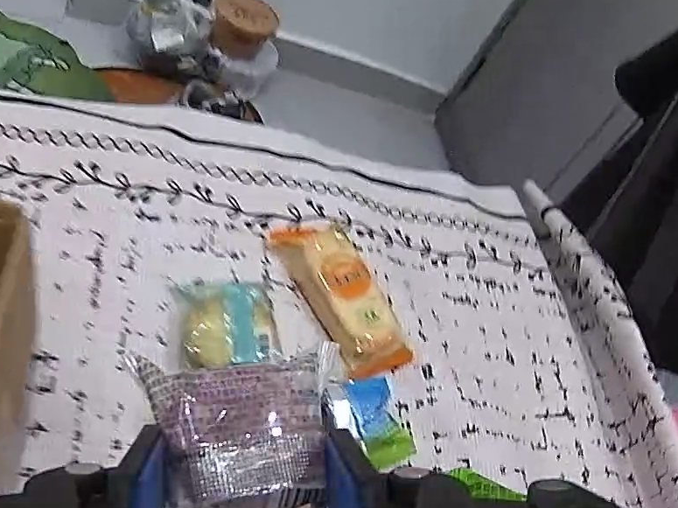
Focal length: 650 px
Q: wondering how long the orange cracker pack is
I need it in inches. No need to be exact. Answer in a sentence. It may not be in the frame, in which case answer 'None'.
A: A ruler laid along the orange cracker pack would read about 4 inches.
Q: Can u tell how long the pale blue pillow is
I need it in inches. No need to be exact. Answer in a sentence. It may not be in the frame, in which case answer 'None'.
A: None
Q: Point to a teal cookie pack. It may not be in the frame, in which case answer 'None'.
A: (229, 322)
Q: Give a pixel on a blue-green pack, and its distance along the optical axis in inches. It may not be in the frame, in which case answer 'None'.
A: (373, 418), 12 inches
